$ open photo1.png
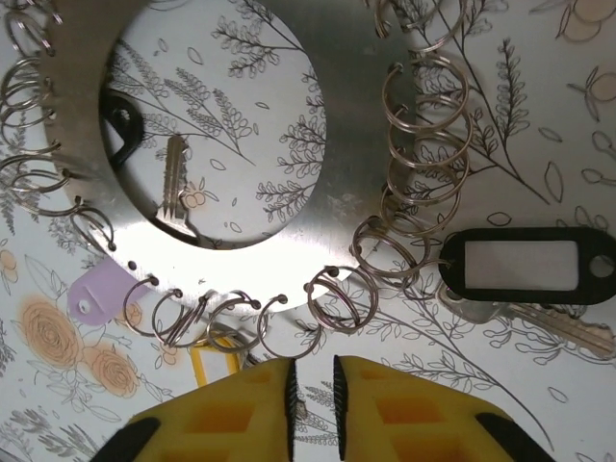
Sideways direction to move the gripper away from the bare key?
right
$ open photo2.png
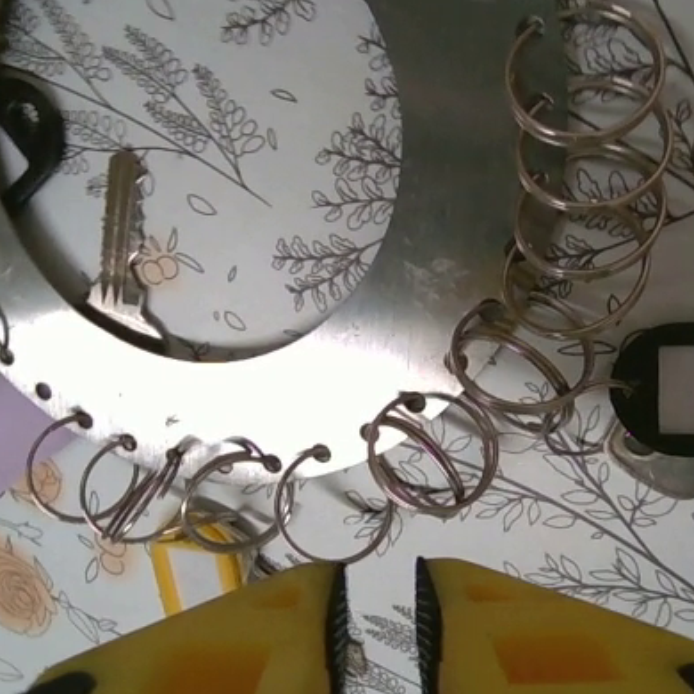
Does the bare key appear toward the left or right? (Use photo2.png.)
left
